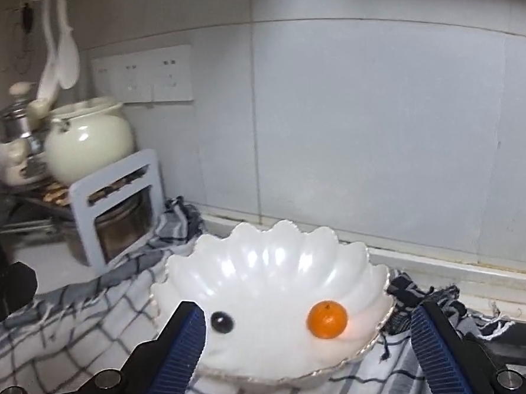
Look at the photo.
Q1. For the small orange seen at 327,321, the stationary target, which direction must the dark round berry seen at 221,321 be moved horizontally in the image?
1) left
2) right
A1. 2

Q2. Is the small orange seen at 327,321 narrow enough for the fingers, given they open to 10 centimeters?
1) Yes
2) No
A2. 1

